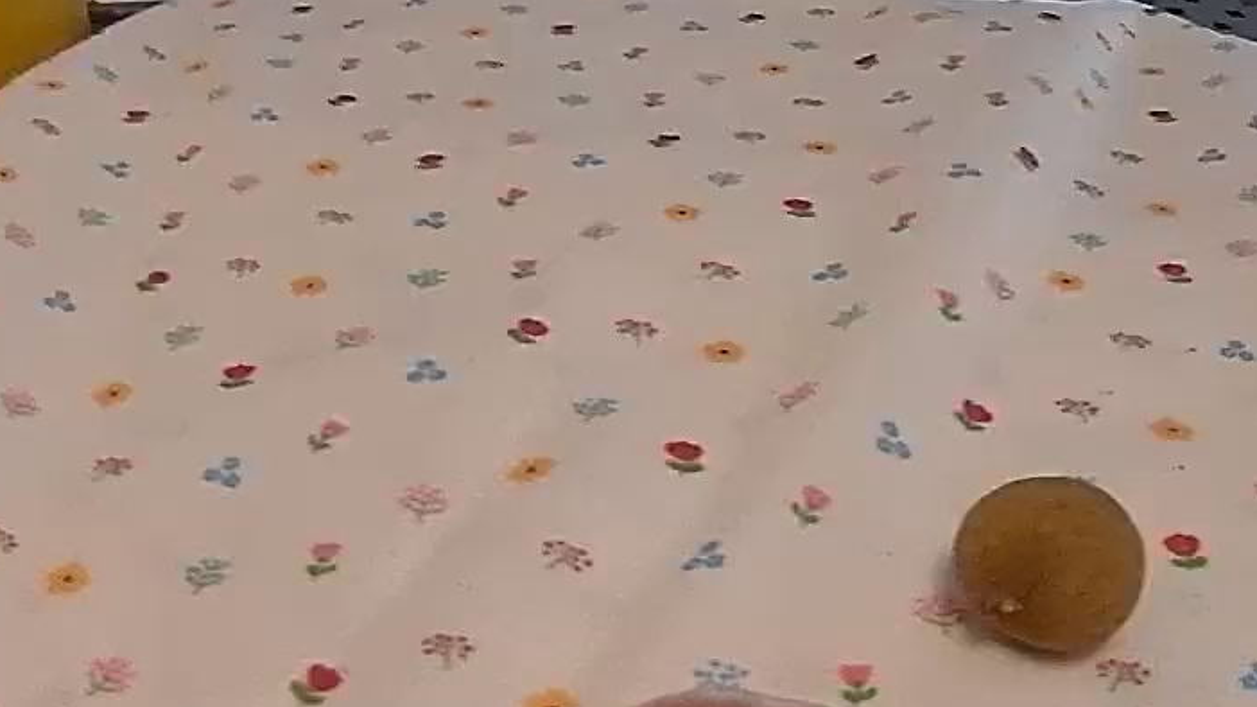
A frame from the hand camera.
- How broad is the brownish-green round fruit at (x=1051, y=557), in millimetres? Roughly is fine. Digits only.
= 28
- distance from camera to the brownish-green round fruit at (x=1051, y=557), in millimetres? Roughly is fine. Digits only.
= 189
